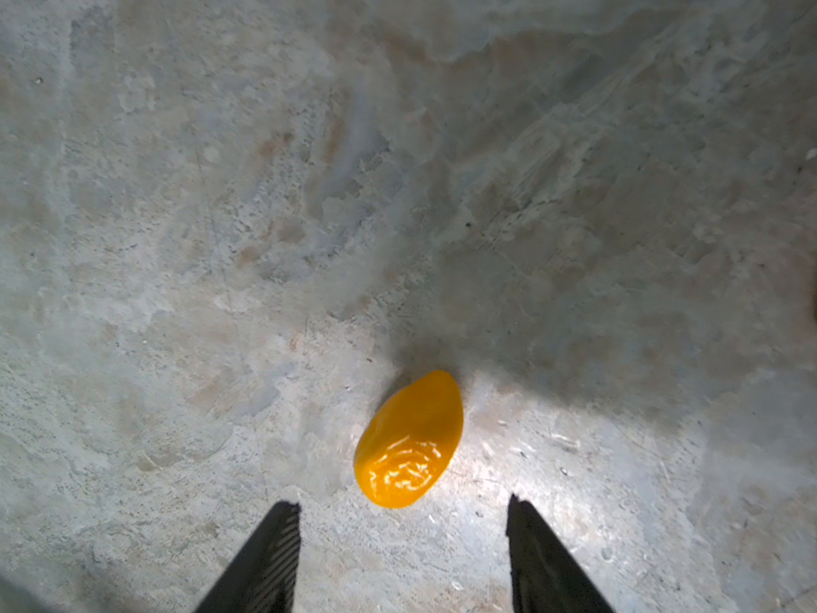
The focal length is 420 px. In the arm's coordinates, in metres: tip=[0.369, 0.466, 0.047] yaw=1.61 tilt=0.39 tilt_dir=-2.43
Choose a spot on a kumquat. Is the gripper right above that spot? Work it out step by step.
Kumquat: pixel (409, 441)
Going straight down, the gripper lands at: (411, 477)
Gap right in the image ≈ -0.001 m
Gap up in the image ≈ 0.009 m
Image right, in the arm's axes = (cos(yaw), sin(yaw)) = (cos(1.61), sin(1.61)) = (-0.039, 0.999)
Image up, in the arm's axes = (-sin(yaw), cos(yaw)) = (-0.999, -0.039)
Move = gap right × image right + gap up × image up = -0.001 × (-0.039, 0.999) + 0.009 × (-0.999, -0.039) = (-0.009, -0.001) m
Target = tip + move = (0.369, 0.466) + (-0.009, -0.001) = (0.360, 0.465) m
Length of the move = √((-0.009)² + (-0.001)²) = 0.009 m
Lined up (within 0.02 m)? 0.009 < 0.02, so yes
